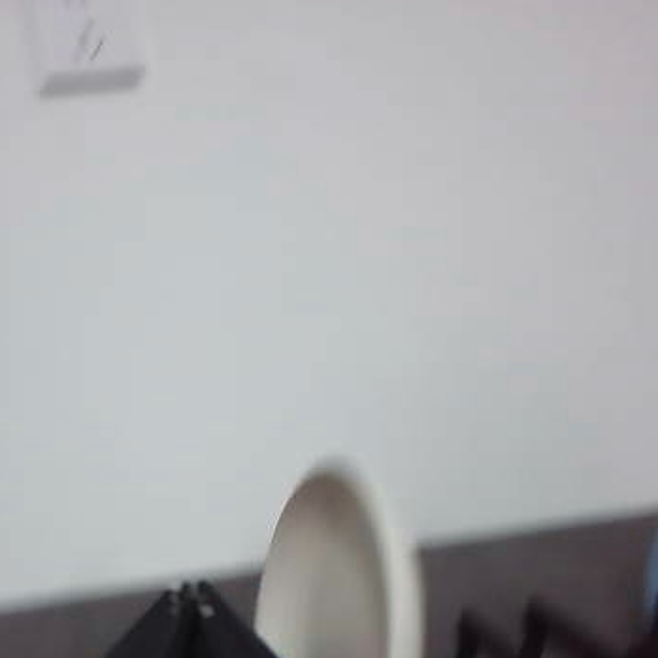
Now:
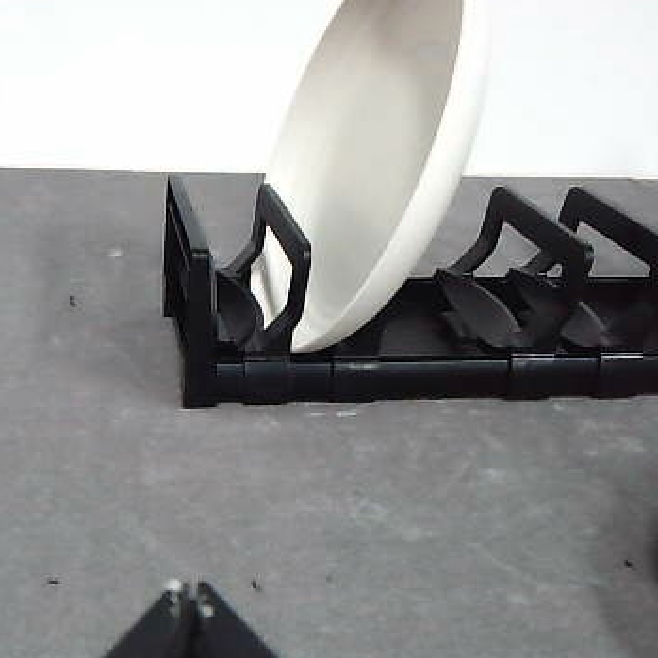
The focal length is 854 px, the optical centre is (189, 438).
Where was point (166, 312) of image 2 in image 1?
out of view
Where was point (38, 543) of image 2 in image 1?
out of view
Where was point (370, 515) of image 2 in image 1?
out of view
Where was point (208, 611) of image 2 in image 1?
on the gripper
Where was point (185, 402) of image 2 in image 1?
out of view
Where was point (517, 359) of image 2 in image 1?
out of view
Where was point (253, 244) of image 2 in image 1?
out of view
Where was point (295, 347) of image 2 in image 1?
out of view
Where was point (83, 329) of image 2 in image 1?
out of view
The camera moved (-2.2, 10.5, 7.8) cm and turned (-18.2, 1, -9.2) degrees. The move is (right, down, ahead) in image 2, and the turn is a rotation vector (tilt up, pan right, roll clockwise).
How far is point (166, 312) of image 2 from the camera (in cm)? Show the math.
In image 1: out of view, so can't triangulate
Depth ~ 50.2 cm
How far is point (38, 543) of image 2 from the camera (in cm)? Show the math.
In image 1: out of view, so can't triangulate
Depth ~ 32.7 cm
